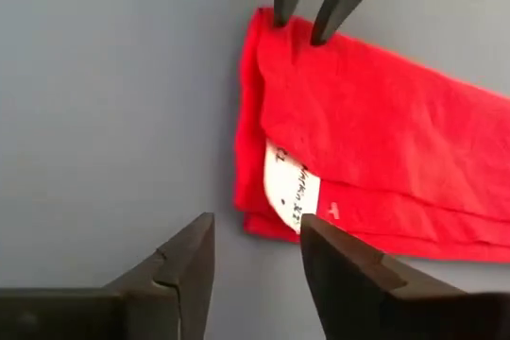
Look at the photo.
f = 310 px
The width of the small white tag is 1.1 in.
The estimated depth of the red cloth from the camera is 6.3 in.
